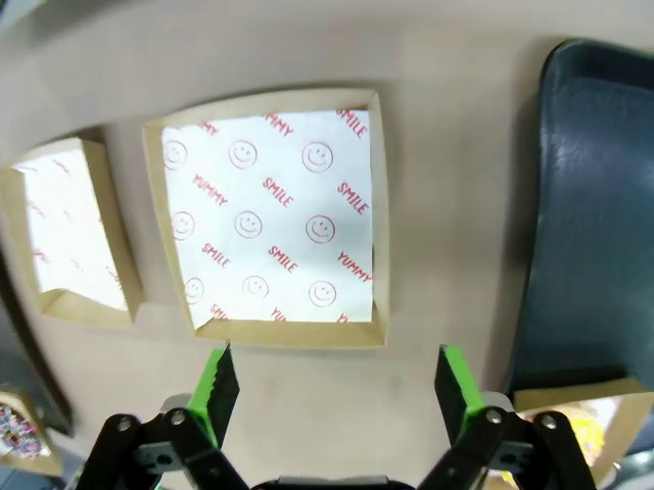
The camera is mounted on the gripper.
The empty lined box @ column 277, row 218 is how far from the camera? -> Estimated at 8.7 in.
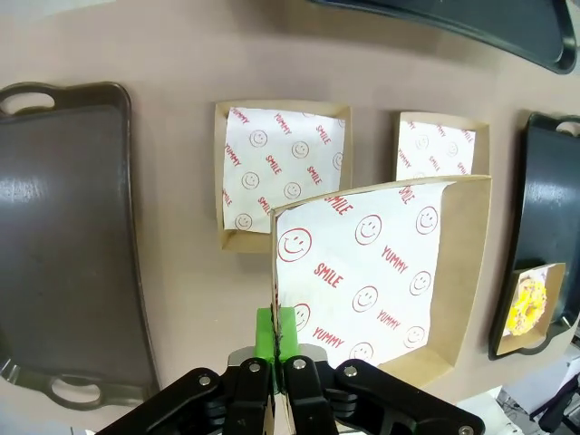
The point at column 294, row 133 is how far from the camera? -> Estimated at 13.0 in.
